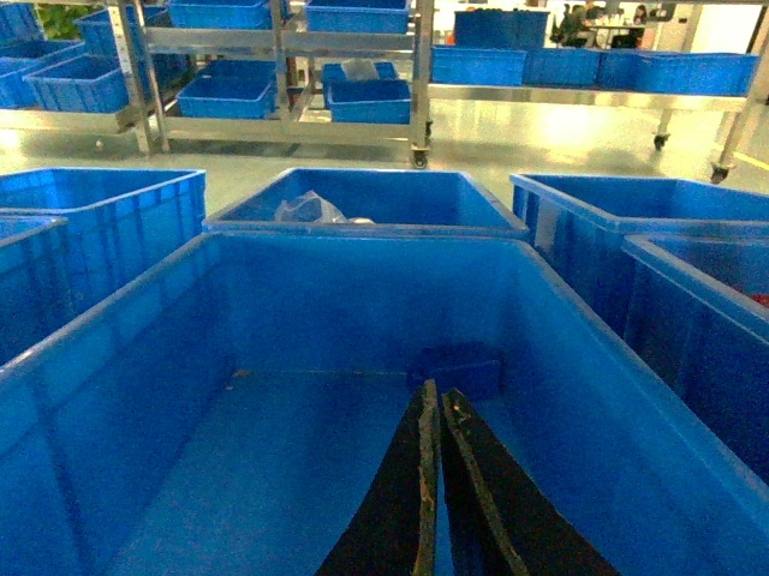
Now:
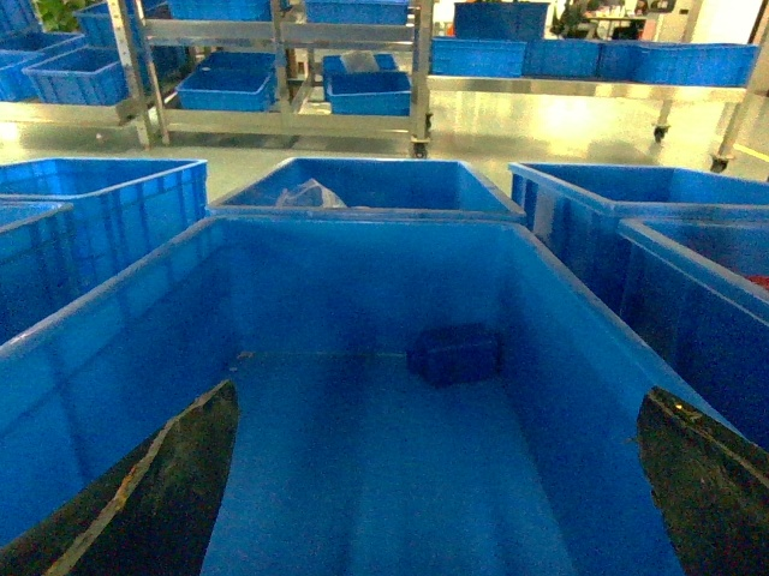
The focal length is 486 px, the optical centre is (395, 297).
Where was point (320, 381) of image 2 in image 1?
[318, 401]
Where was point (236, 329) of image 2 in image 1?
[232, 347]
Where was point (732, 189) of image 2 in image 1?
[736, 203]
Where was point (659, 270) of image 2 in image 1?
[665, 290]
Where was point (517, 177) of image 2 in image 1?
[518, 188]
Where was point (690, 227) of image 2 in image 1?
[694, 244]
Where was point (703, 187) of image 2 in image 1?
[707, 201]
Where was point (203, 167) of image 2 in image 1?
[202, 177]
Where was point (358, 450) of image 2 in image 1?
[357, 476]
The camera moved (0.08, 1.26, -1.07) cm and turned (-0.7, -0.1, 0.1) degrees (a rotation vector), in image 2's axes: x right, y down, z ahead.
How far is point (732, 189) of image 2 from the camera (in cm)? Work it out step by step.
In image 1: (736, 203)
Lens distortion: small
Without the rotation = (736, 203) rotated by (0.7, 0.1, -0.1) degrees = (738, 196)
Parallax in y = 196 − 189 = 7 px, too small to triangulate
Depth by eye ≈ 79.9 cm
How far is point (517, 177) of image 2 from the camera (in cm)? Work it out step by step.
In image 1: (518, 188)
Lens distortion: small
Without the rotation = (518, 188) rotated by (0.7, 0.1, -0.1) degrees = (519, 181)
Parallax in y = 181 − 177 = 4 px, too small to triangulate
Depth by eye ≈ 89.9 cm
